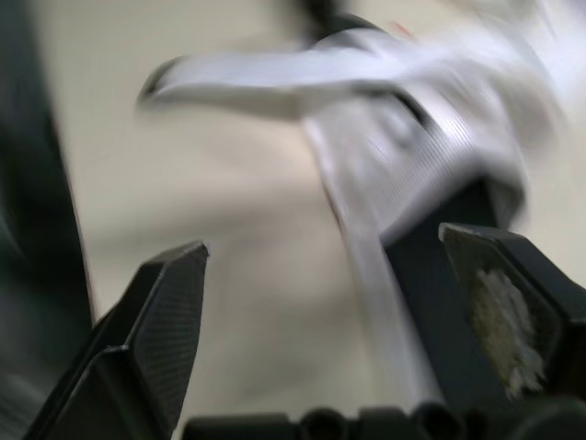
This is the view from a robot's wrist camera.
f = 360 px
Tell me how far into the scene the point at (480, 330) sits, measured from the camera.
8.0 centimetres
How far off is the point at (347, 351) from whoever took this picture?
15.1 centimetres
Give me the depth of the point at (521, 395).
6.5 centimetres
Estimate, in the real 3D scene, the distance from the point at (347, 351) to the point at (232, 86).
13.9 centimetres
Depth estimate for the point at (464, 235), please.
8.8 centimetres
